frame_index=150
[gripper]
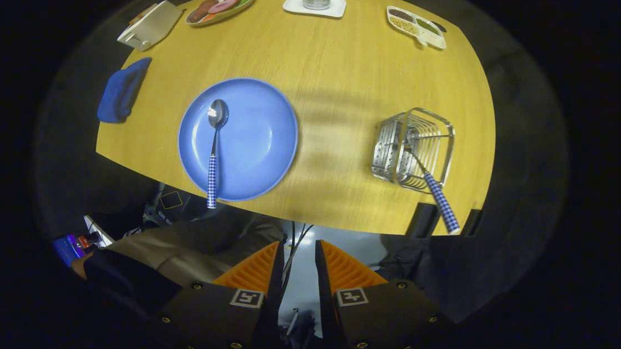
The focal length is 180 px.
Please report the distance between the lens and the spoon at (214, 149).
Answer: 263 millimetres.
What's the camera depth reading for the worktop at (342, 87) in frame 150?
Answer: 274 millimetres.
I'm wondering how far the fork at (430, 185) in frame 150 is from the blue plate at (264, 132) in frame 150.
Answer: 254 millimetres.
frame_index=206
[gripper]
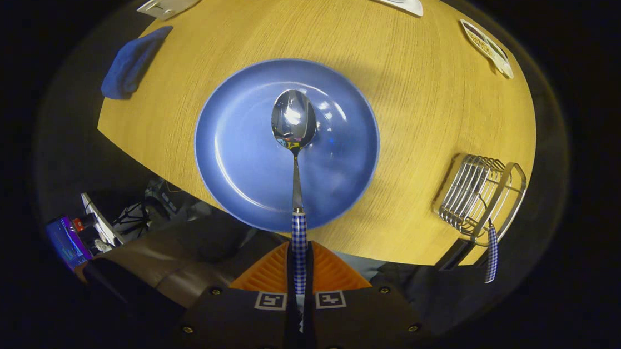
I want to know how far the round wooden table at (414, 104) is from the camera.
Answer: 192 millimetres.
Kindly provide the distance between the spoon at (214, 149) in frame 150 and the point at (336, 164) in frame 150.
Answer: 200 millimetres.
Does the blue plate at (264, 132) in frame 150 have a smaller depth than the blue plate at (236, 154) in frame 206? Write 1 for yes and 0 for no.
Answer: 0
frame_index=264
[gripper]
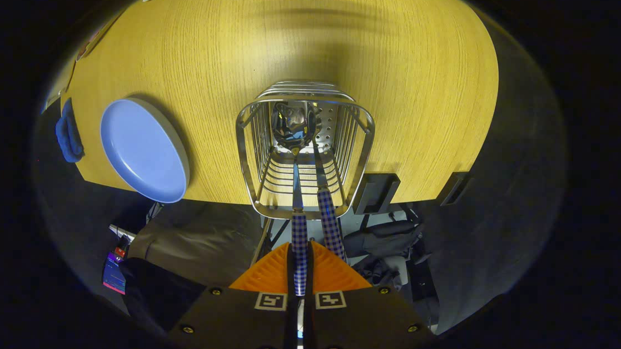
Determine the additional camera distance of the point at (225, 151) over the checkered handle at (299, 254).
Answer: 105 millimetres.
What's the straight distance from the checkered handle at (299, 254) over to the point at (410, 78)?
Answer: 227 millimetres.
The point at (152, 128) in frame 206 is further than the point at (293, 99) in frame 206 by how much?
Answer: 81 millimetres.
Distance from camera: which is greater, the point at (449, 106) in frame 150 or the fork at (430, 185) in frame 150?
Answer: The point at (449, 106) in frame 150.
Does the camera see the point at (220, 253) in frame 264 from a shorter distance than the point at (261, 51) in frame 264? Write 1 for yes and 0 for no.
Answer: 0
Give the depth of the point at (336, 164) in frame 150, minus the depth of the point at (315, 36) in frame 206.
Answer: 107 millimetres.
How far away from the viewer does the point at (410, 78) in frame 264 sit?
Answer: 154 millimetres.
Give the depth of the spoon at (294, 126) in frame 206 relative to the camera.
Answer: 154 millimetres.
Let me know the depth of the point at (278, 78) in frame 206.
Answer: 186 millimetres.
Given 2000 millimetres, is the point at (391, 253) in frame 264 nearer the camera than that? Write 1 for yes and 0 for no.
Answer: 1
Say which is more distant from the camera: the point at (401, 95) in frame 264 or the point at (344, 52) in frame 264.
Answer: The point at (401, 95) in frame 264.
